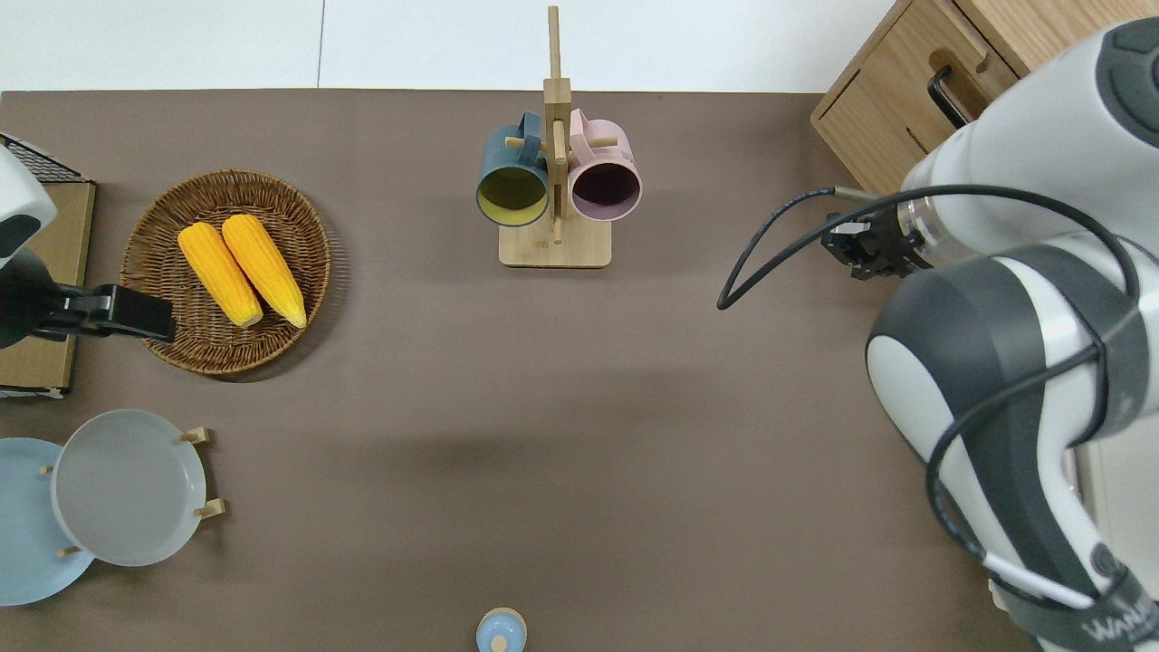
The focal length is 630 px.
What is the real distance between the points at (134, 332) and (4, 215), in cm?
15.0
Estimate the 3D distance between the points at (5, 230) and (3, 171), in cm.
3.4
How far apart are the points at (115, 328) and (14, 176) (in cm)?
14.6
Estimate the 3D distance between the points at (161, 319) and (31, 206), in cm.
14.2
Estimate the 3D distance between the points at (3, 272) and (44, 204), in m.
0.063
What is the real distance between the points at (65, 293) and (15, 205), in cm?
9.9
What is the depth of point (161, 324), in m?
0.478
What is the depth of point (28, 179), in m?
0.358
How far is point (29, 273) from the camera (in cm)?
40.0
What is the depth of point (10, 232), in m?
0.352
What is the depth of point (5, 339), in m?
0.400
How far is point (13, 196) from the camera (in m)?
0.348
